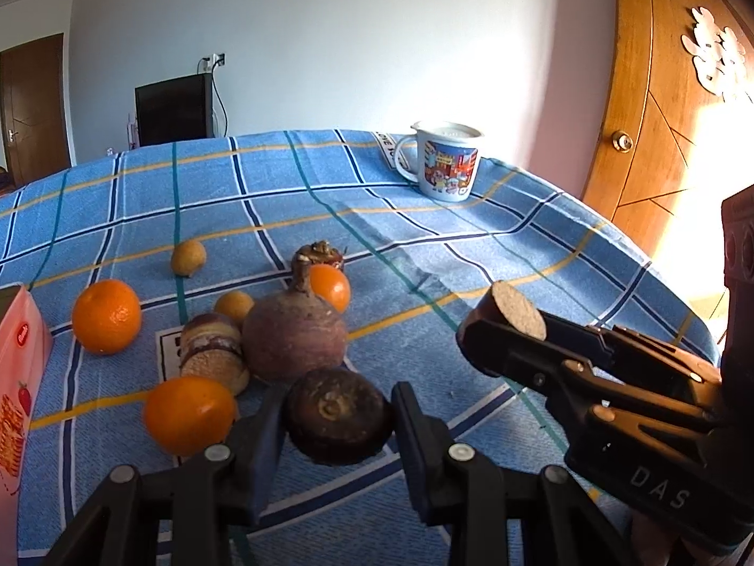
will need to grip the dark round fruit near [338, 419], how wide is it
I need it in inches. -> around 1.4 in
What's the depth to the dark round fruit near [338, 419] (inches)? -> around 3.8 in
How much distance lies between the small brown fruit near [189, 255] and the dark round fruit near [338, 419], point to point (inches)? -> around 7.0 in
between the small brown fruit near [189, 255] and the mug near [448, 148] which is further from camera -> the mug
